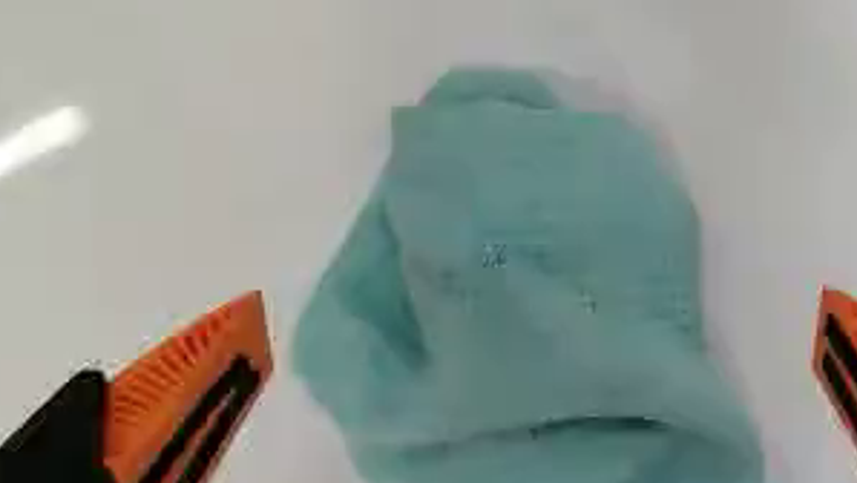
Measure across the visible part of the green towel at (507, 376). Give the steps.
Real size ≈ 15.0 cm
Opposite edges: (348, 450), (700, 287)
Apparent size = √((700 - 348)² + (450 - 287)²) = 388 px
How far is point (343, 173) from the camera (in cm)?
30.9
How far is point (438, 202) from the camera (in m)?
0.24
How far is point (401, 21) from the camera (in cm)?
30.8
